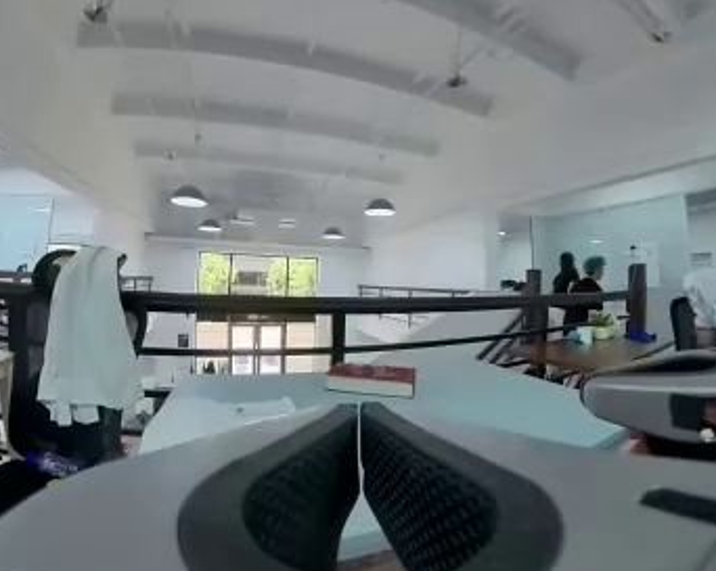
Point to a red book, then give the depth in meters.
x=373, y=381, 0.9 metres

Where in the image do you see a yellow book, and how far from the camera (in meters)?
yellow book not visible

